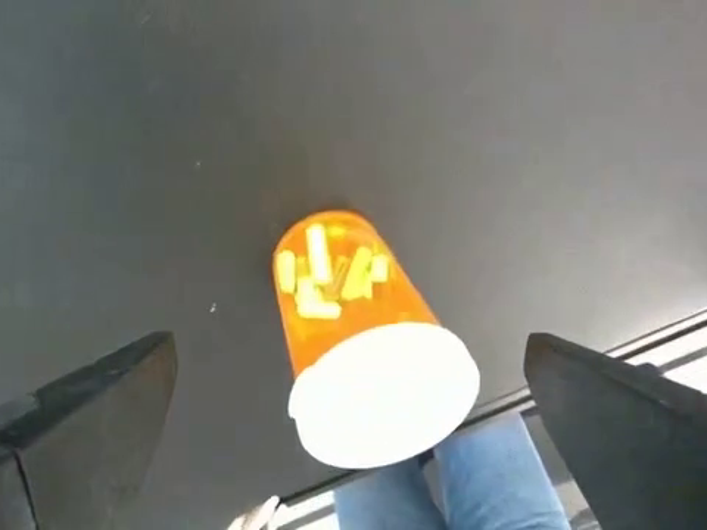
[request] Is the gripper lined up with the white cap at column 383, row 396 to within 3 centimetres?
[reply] yes
